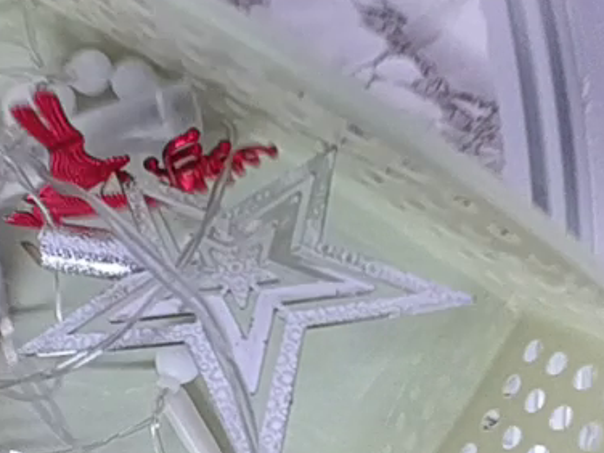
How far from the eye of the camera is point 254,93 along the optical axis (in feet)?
0.476

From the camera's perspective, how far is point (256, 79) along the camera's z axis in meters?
0.131

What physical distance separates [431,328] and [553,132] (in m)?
0.114

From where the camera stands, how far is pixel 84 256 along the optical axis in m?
0.172

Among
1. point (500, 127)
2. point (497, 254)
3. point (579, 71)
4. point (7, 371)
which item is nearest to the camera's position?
point (497, 254)

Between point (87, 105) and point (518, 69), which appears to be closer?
point (87, 105)

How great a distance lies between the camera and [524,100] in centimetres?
23.0

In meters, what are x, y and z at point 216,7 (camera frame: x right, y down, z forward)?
(-0.017, -0.045, 0.107)

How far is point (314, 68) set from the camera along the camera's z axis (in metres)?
0.110

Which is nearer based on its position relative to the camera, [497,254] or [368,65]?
[497,254]

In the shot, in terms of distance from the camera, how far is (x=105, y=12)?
0.143 meters

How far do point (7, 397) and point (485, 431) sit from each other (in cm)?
17.8

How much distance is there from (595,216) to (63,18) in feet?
0.865

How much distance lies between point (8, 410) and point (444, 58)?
0.702 feet

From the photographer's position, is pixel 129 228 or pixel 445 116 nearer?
pixel 129 228

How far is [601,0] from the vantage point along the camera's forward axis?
0.760 ft

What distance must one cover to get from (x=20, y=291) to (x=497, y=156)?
0.186 meters

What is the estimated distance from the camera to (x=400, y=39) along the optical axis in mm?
200

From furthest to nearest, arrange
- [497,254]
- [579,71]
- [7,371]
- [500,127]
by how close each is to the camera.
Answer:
1. [579,71]
2. [500,127]
3. [7,371]
4. [497,254]

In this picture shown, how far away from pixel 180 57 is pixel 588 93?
0.215m

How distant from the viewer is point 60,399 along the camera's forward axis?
0.184m

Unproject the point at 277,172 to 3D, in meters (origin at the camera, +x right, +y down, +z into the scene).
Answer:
(-0.008, -0.018, 0.180)

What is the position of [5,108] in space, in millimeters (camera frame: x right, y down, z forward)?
(-105, -42, 175)
